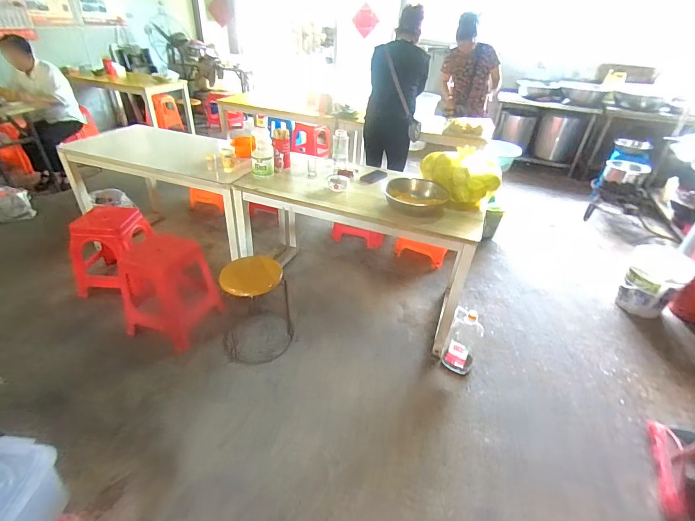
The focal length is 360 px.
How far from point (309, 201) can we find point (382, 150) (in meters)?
1.266

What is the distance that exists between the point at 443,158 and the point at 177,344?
1554 mm

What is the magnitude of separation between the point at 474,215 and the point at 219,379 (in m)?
1.387

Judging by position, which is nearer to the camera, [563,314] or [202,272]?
[202,272]

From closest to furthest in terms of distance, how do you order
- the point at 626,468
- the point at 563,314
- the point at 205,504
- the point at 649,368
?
the point at 205,504
the point at 626,468
the point at 649,368
the point at 563,314

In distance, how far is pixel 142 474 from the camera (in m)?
1.317

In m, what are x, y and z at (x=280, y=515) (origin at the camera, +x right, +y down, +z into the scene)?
(-0.231, 0.884, 1.253)

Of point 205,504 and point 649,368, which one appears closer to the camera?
point 205,504

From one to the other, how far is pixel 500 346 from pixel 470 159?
997 millimetres

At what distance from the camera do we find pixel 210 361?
172.6 centimetres

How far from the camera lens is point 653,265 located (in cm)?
210.1

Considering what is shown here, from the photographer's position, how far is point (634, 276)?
7.186ft

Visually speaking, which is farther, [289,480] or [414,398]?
[414,398]

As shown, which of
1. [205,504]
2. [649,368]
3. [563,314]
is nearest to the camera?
[205,504]

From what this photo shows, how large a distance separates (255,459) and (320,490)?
0.274 metres

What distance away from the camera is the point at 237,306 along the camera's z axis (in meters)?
1.880

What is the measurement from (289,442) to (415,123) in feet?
7.116

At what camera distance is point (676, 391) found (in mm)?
1757

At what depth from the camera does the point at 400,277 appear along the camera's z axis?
91.19 inches

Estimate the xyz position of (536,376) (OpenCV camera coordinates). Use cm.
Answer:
(93.7, 57.4, 179.4)

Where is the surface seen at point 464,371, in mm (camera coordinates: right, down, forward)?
(576, 547, 1773)

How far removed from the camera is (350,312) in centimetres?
206.8

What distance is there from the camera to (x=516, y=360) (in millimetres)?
1860
